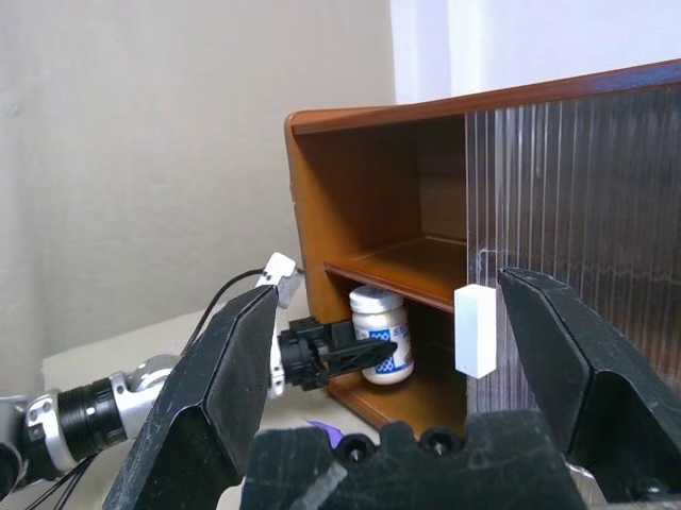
Estimate the camera's range to the spot at pixel (604,477). The camera sees the spot at pixel (604,477) at a depth of 71 millimetres.
What's the camera's distance to the spot at pixel (188,124)? From where the picture was taken, the spot at pixel (188,124) is about 747 millimetres away.
Using depth, how far is the spot at pixel (188,124) from the spot at pixel (604,477)? The spot at pixel (188,124) and the spot at pixel (604,477) sit about 790 millimetres from each other.
In this picture, how far from the camera is the spot at pixel (374,494)? The distance between the lens and the spot at pixel (374,494) is 56 millimetres.
camera to the spot at pixel (402,85) distance pls The distance from the camera to the spot at pixel (402,85) is 915 millimetres.
Which of the spot at pixel (112,92) and the spot at pixel (381,386) is the camera farther from? Of the spot at pixel (112,92) and the spot at pixel (381,386), the one with the larger depth is the spot at pixel (112,92).
